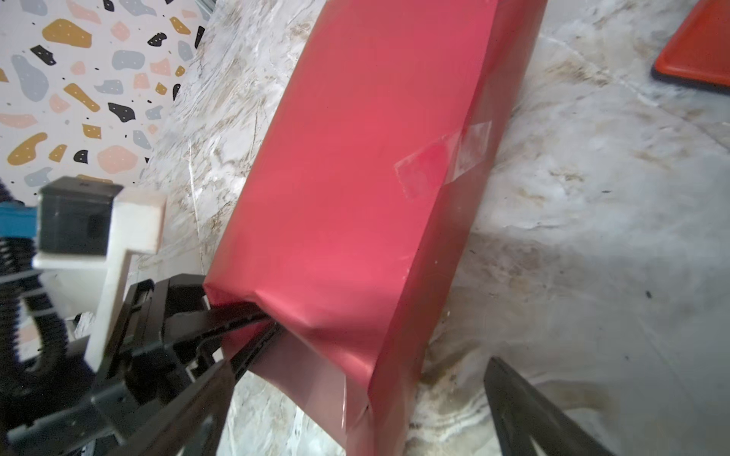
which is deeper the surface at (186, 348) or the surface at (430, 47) the surface at (186, 348)
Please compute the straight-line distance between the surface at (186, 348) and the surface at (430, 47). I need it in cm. around 20.1 cm
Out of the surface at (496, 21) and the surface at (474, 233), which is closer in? the surface at (496, 21)
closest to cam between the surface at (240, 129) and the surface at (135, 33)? the surface at (240, 129)
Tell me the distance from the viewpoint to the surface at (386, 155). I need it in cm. around 11.7 cm
